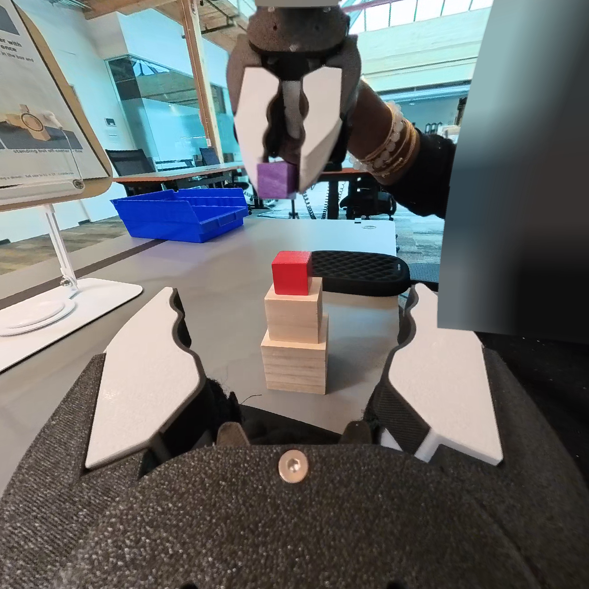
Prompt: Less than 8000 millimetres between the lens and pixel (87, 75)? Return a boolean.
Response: True

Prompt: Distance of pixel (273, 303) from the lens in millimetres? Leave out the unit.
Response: 179

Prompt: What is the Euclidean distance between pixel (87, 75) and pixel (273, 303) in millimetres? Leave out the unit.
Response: 6300

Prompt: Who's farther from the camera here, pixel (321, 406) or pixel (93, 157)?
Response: pixel (93, 157)

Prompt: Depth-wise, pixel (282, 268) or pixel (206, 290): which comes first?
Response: pixel (282, 268)

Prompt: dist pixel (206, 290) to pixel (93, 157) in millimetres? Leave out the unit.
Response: 248

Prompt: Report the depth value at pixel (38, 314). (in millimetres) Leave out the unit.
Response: 331

